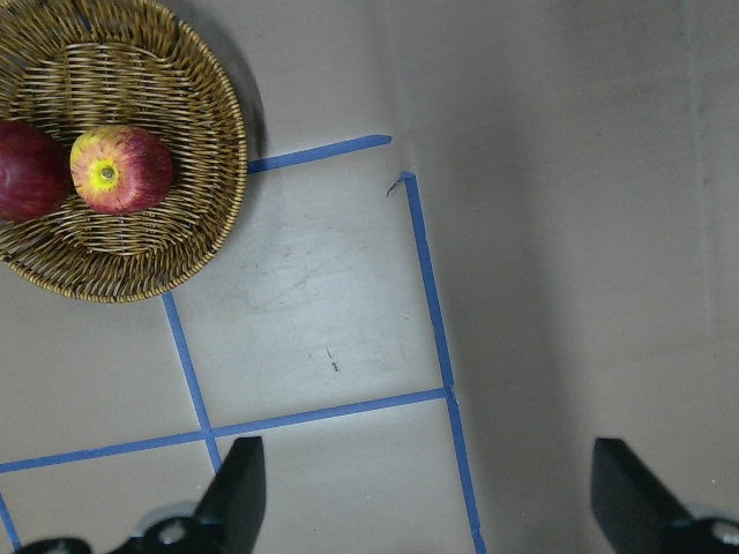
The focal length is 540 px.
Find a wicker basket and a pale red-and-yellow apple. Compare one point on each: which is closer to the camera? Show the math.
Wicker basket: at (185, 80), depth ≈ 43.7 cm
Pale red-and-yellow apple: at (120, 169), depth ≈ 39.3 cm
Depths: 39.3 < 43.7
Closer: pale red-and-yellow apple
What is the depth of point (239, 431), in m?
0.517
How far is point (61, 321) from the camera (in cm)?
49.5
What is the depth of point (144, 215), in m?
0.463
